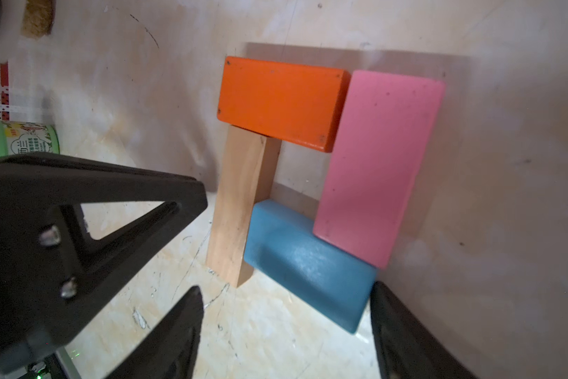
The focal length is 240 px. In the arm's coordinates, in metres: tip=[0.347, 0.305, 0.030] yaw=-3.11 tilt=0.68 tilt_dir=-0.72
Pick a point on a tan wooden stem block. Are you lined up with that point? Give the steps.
Tan wooden stem block: pixel (239, 209)
Going straight down, the gripper lands at: (292, 293)
Error right in the image ~ -0.031 m
Error up in the image ~ 0.031 m
Image right, in the arm's axes = (cos(yaw), sin(yaw)) = (cos(-3.11), sin(-3.11)) = (-1.000, -0.032)
Image up, in the arm's axes = (-sin(yaw), cos(yaw)) = (0.032, -1.000)
Move = error right * image right + error up * image up = -0.031 * (-1.000, -0.032) + 0.031 * (0.032, -1.000) = (0.032, -0.030) m
Goal = tip + move = (0.347, 0.305) + (0.032, -0.030) = (0.379, 0.275) m
Length of the move = sqrt(0.032**2 + (-0.030)**2) = 0.044 m
Lined up (within 0.02 m)? 0.044 >= 0.02, so no
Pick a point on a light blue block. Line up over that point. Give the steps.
Light blue block: pixel (303, 271)
Going straight down, the gripper lands at: (292, 293)
Error right in the image ~ 0.005 m
Error up in the image ~ 0.011 m
Image right, in the arm's axes = (cos(yaw), sin(yaw)) = (cos(-3.11), sin(-3.11)) = (-1.000, -0.032)
Image up, in the arm's axes = (-sin(yaw), cos(yaw)) = (0.032, -1.000)
Move = error right * image right + error up * image up = 0.005 * (-1.000, -0.032) + 0.011 * (0.032, -1.000) = (-0.005, -0.011) m
Goal = tip + move = (0.347, 0.305) + (-0.005, -0.011) = (0.342, 0.294) m
Length of the move = sqrt((-0.005)**2 + (-0.011)**2) = 0.012 m
Already lined up (within 0.02 m)? 0.012 < 0.02, so yes
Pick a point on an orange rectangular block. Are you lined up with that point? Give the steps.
Orange rectangular block: pixel (280, 102)
Going straight down, the gripper lands at: (292, 293)
Error right in the image ~ -0.004 m
Error up in the image ~ 0.076 m
Image right, in the arm's axes = (cos(yaw), sin(yaw)) = (cos(-3.11), sin(-3.11)) = (-1.000, -0.032)
Image up, in the arm's axes = (-sin(yaw), cos(yaw)) = (0.032, -1.000)
Move = error right * image right + error up * image up = -0.004 * (-1.000, -0.032) + 0.076 * (0.032, -1.000) = (0.006, -0.076) m
Goal = tip + move = (0.347, 0.305) + (0.006, -0.076) = (0.353, 0.229) m
Length of the move = sqrt(0.006**2 + (-0.076)**2) = 0.076 m
Lined up (within 0.02 m)? 0.076 >= 0.02, so no
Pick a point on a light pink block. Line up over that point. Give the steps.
Light pink block: pixel (380, 166)
Going straight down, the gripper lands at: (292, 293)
Error right in the image ~ 0.036 m
Error up in the image ~ 0.052 m
Image right, in the arm's axes = (cos(yaw), sin(yaw)) = (cos(-3.11), sin(-3.11)) = (-1.000, -0.032)
Image up, in the arm's axes = (-sin(yaw), cos(yaw)) = (0.032, -1.000)
Move = error right * image right + error up * image up = 0.036 * (-1.000, -0.032) + 0.052 * (0.032, -1.000) = (-0.034, -0.053) m
Goal = tip + move = (0.347, 0.305) + (-0.034, -0.053) = (0.313, 0.252) m
Length of the move = sqrt((-0.034)**2 + (-0.053)**2) = 0.063 m
Already lined up (within 0.02 m)? 0.063 >= 0.02, so no
